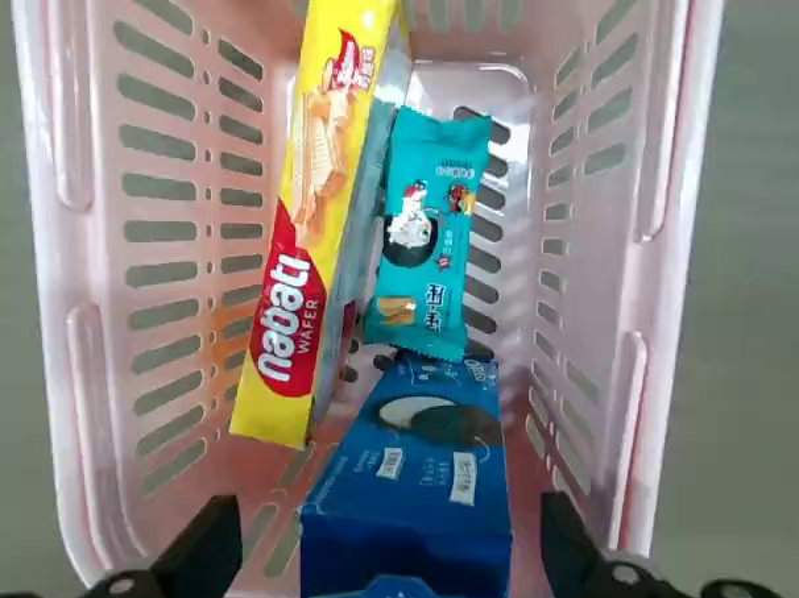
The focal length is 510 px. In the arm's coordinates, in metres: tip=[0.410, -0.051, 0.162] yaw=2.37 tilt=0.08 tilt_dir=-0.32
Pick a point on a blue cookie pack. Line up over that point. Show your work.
Blue cookie pack: pixel (409, 507)
Where the gripper would land: (395, 497)
Error right in the image ≈ 0.006 m
Error up in the image ≈ 0.004 m
Image right, in the arm's axes = (cos(yaw), sin(yaw)) = (cos(2.37), sin(2.37)) = (-0.717, 0.697)
Image up, in the arm's axes = (-sin(yaw), cos(yaw)) = (-0.697, -0.717)
Move = error right × image right + error up × image up = 0.006 × (-0.717, 0.697) + 0.004 × (-0.697, -0.717) = (-0.007, 0.001) m
New position = tip + move = (0.410, -0.051) + (-0.007, 0.001) = (0.403, -0.050) m
Distance to move = √((-0.007)² + 0.001²) = 0.007 m
Lined up before moving (within 0.02 m)? 0.007 < 0.02, so yes
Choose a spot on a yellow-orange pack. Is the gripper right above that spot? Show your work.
Yellow-orange pack: pixel (310, 250)
Where the gripper would land: (395, 497)
Error right in the image ≈ -0.041 m
Error up in the image ≈ 0.074 m
Image right, in the arm's axes = (cos(yaw), sin(yaw)) = (cos(2.37), sin(2.37)) = (-0.717, 0.697)
Image up, in the arm's axes = (-sin(yaw), cos(yaw)) = (-0.697, -0.717)
Move = error right × image right + error up × image up = -0.041 × (-0.717, 0.697) + 0.074 × (-0.697, -0.717) = (-0.022, -0.082) m
New position = tip + move = (0.410, -0.051) + (-0.022, -0.082) = (0.388, -0.133) m
Distance to move = √((-0.022)² + (-0.082)²) = 0.085 m
Lined up (within 0.02 m)? 0.085 ≥ 0.02, so no
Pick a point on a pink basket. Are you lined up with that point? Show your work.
Pink basket: pixel (59, 264)
Where the gripper would land: (395, 497)
Error right in the image ≈ -0.106 m
Error up in the image ≈ 0.072 m
Image right, in the arm's axes = (cos(yaw), sin(yaw)) = (cos(2.37), sin(2.37)) = (-0.717, 0.697)
Image up, in the arm's axes = (-sin(yaw), cos(yaw)) = (-0.697, -0.717)
Move = error right × image right + error up × image up = -0.106 × (-0.717, 0.697) + 0.072 × (-0.697, -0.717) = (0.026, -0.126) m
New position = tip + move = (0.410, -0.051) + (0.026, -0.126) = (0.436, -0.177) m
Distance to move = √(0.026² + (-0.126)²) = 0.129 m
Lined up (within 0.02 m)? 0.129 ≥ 0.02, so no
